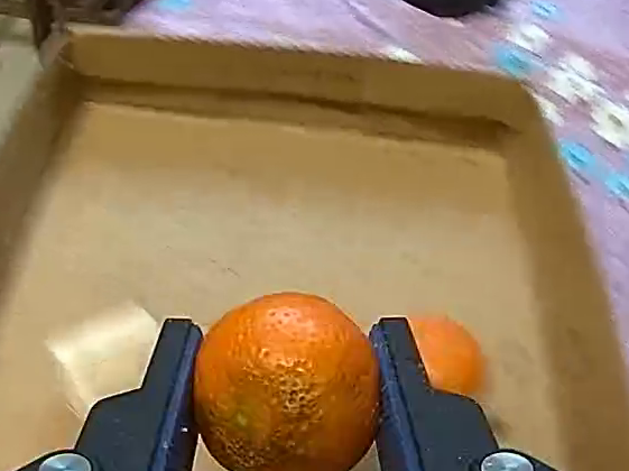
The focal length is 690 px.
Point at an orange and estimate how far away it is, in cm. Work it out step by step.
Location: (283, 373)
Edges: (194, 394), (378, 394)
Span in the image = 378 − 194 = 184 px
Physical span ≈ 2.8 cm
Distance from the camera = focal length × physical span ÷ span in the image = 690 × 2.8 ÷ 184 = 10.5 cm
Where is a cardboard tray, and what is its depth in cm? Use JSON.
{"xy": [170, 176], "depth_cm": 27.0}
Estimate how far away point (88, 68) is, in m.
0.28
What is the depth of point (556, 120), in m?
0.32
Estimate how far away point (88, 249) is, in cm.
24.0
